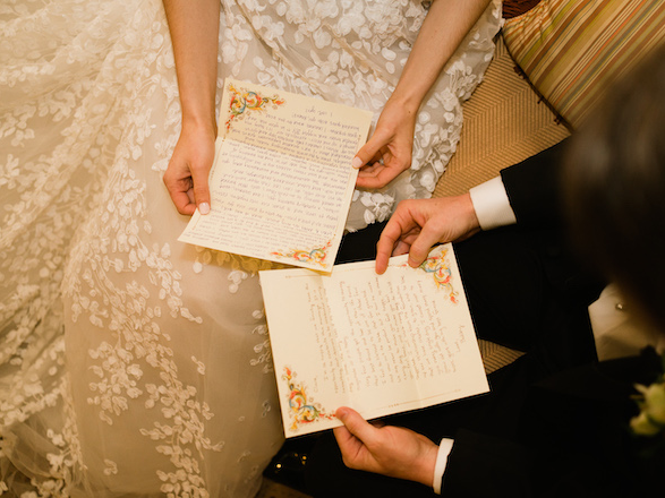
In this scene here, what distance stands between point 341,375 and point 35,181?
0.94 meters

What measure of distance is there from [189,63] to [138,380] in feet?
2.31

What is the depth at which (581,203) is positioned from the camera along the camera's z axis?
17.6 inches

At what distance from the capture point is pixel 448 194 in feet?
3.47

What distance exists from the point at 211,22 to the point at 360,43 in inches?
12.5

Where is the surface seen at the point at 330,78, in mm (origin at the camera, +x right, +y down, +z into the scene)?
(-4, -380, 922)

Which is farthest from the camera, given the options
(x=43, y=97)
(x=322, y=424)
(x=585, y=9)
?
(x=43, y=97)

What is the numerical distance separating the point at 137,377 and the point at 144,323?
0.56 feet

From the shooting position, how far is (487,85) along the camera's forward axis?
1.10 metres

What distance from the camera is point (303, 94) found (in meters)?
0.91

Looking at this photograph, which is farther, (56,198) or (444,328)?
(56,198)

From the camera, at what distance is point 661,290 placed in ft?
1.32

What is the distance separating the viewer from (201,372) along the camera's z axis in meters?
0.88

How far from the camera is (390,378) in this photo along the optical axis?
2.51 feet

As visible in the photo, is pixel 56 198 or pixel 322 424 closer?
pixel 322 424

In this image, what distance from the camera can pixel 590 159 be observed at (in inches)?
17.0

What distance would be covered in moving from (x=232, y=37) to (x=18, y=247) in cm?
79

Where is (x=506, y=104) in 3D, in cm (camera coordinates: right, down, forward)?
(46, -38, 107)

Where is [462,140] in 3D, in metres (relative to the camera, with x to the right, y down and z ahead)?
(0.35, -0.29, 1.08)

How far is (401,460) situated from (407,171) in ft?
1.93

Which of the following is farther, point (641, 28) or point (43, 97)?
point (43, 97)

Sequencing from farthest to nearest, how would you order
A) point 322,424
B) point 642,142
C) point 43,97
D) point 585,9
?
point 43,97, point 585,9, point 322,424, point 642,142

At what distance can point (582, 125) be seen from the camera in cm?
48
